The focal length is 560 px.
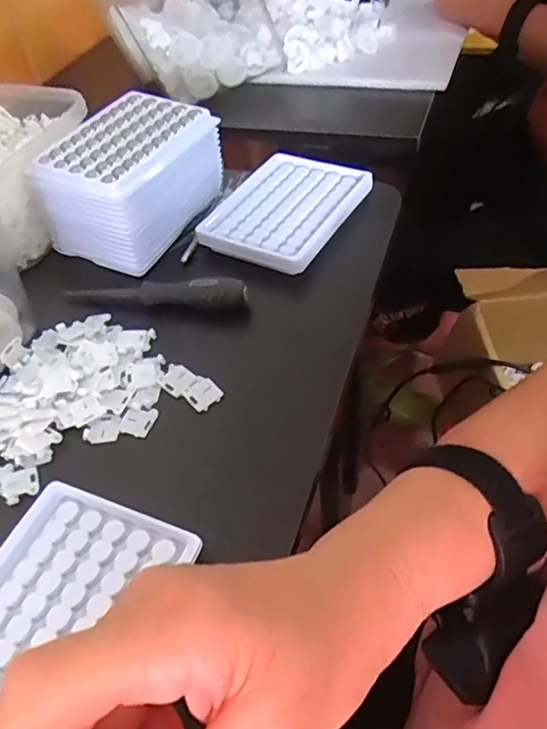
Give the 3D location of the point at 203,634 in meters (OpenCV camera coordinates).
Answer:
(-0.020, 0.076, 0.157)

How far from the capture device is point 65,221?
1.447ft

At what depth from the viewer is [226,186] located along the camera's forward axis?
1.684 ft

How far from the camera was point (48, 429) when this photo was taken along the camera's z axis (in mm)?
348

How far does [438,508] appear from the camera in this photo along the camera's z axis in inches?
9.01

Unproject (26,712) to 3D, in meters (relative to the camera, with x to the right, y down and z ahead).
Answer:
(-0.063, 0.089, 0.143)

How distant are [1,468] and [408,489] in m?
0.241

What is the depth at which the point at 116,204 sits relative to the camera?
397 millimetres

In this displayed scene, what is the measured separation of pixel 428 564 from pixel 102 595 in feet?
0.519

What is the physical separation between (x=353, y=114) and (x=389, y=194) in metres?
0.204

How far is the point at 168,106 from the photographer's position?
458 mm

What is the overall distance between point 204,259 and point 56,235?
0.125 meters

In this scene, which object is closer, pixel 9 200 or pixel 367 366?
pixel 9 200

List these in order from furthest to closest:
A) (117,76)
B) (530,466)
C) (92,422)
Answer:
(117,76) → (92,422) → (530,466)

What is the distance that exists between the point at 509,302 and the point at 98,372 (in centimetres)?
46.5

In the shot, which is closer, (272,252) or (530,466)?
(530,466)

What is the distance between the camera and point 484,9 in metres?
0.820

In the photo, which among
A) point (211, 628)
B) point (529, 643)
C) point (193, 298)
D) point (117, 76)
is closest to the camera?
point (211, 628)

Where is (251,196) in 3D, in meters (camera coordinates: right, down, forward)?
(-0.019, -0.142, 0.475)

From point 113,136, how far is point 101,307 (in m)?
0.133

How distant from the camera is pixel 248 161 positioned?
612 mm

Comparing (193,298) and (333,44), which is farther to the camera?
(333,44)

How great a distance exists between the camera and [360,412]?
98.7 cm
